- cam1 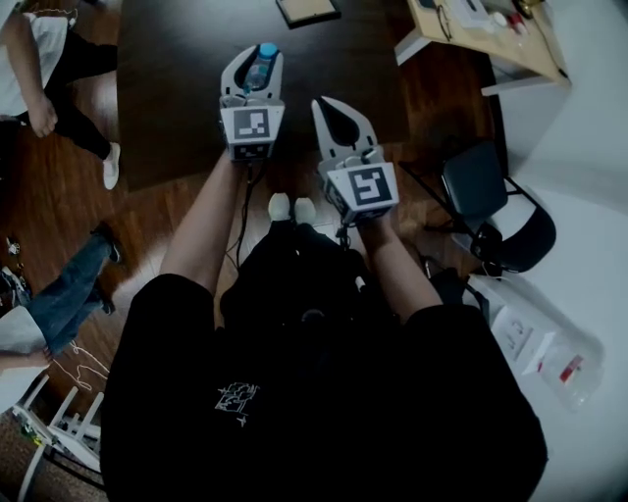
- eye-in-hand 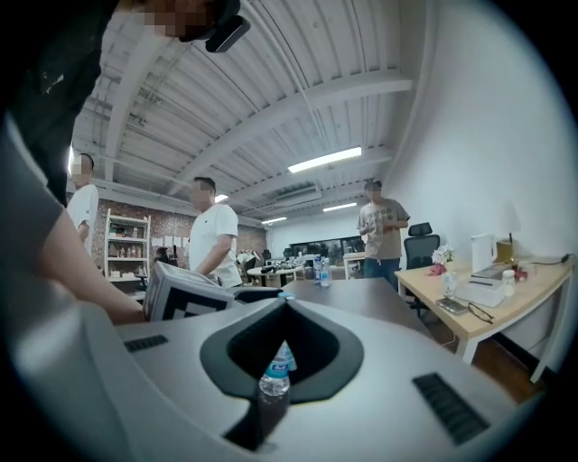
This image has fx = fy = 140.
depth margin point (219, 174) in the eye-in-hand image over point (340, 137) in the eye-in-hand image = 73 centimeters
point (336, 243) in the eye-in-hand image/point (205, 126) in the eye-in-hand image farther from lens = Point (336, 243) in the eye-in-hand image
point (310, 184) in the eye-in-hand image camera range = 416 centimeters
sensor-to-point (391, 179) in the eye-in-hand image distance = 290 centimeters
